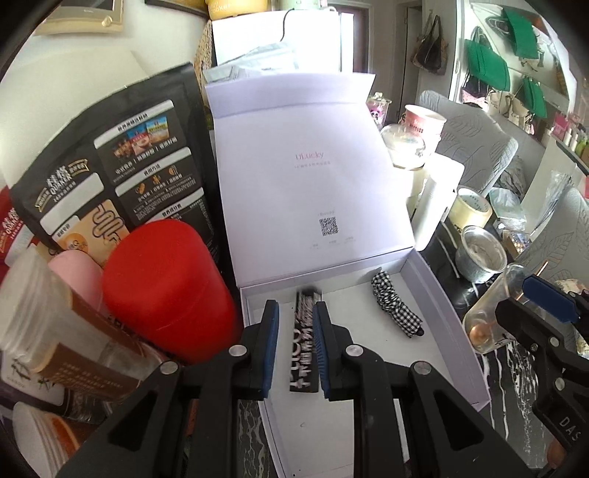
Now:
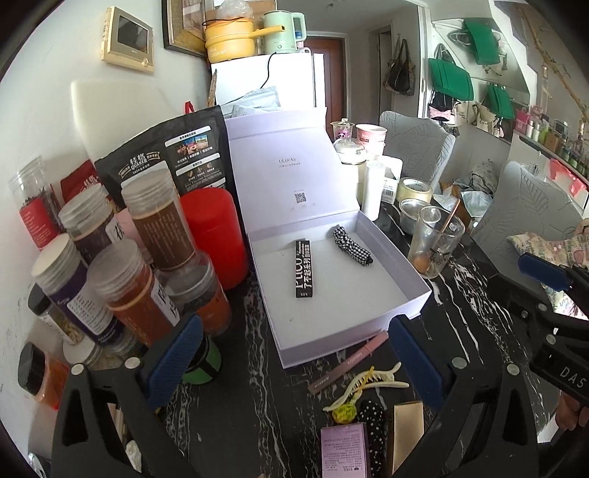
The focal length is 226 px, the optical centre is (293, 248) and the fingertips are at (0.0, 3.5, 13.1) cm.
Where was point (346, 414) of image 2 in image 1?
out of view
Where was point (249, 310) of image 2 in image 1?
[243, 401]
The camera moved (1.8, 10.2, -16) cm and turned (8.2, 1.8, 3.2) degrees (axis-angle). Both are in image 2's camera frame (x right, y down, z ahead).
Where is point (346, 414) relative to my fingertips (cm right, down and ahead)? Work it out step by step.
In image 1: out of view, so can't triangulate
Depth ≈ 19.1 cm
Right of the camera ≈ 5.8 cm
Down from the camera ≈ 17.8 cm
From the fingertips = (right, down, depth) - fingertips = (5.8, 17.8, 19.1) - (0.0, 3.5, 13.1) = (5.8, 14.3, 6.0) cm
Between the fingers? no
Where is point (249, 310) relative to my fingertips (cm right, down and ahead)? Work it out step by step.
In image 1: (243, 401)
Lens distortion: too large to triangulate
Depth ≈ 33.3 cm
Right of the camera ≈ -6.8 cm
Down from the camera ≈ 9.4 cm
From the fingertips = (right, down, depth) - fingertips = (-6.8, 9.4, 33.3) - (0.0, 3.5, 13.1) = (-6.8, 5.9, 20.2) cm
Between the fingers? no
